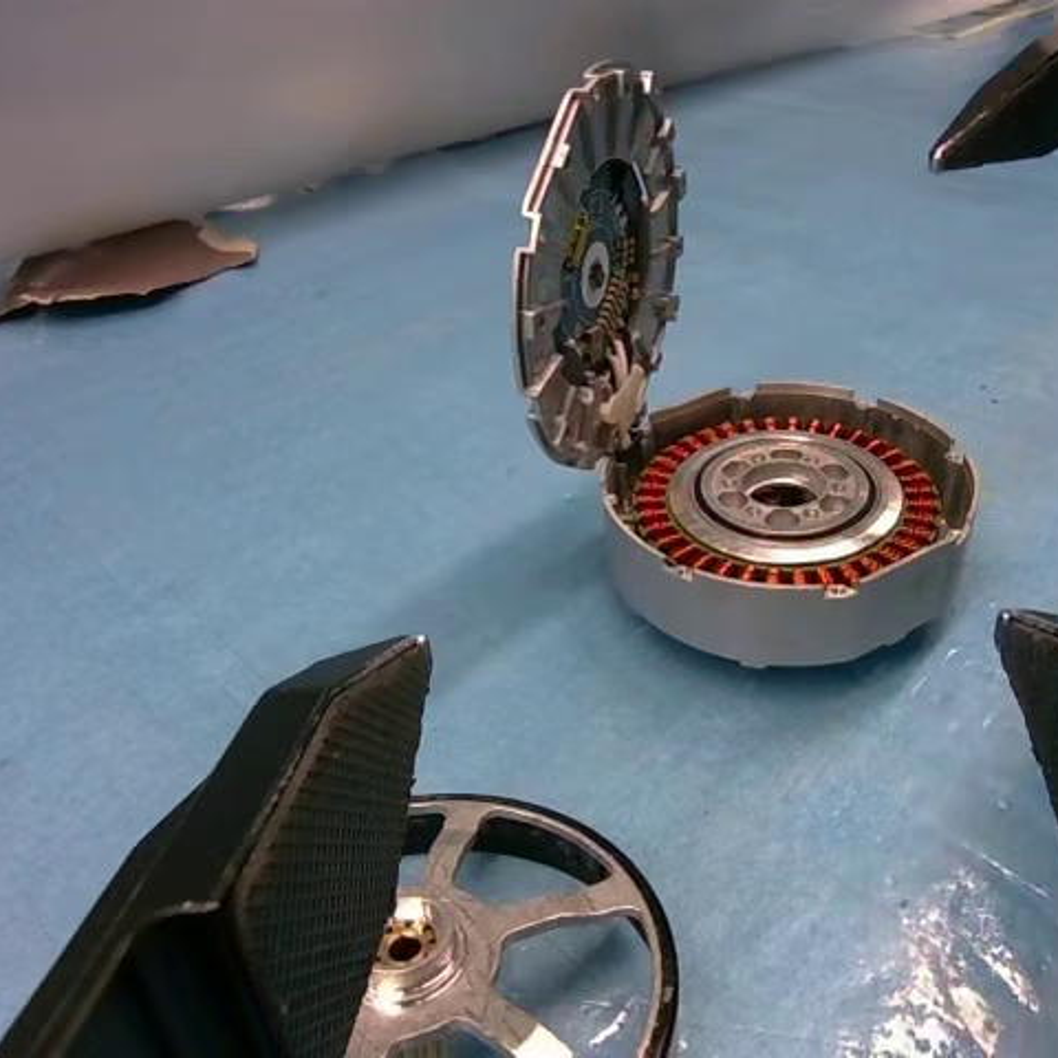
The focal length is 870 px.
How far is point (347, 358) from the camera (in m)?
0.362
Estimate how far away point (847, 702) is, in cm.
21.7
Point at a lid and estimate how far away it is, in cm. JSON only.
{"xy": [594, 270], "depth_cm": 19.5}
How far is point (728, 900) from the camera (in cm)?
17.4
